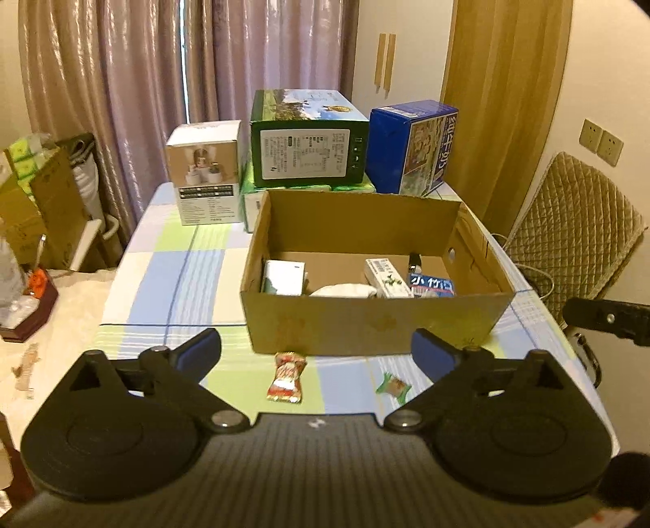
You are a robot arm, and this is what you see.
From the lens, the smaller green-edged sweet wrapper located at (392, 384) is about 36.0 cm away.
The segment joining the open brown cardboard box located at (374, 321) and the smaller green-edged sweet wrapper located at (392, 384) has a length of 9.7 cm.
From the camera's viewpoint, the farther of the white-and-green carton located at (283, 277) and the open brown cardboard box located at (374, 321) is the white-and-green carton.
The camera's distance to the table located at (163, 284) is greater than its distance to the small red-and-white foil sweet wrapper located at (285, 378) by 12.0 cm.
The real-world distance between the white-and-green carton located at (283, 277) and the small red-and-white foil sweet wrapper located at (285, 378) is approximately 13.9 cm.
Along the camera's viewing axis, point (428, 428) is 5.6 cm out.
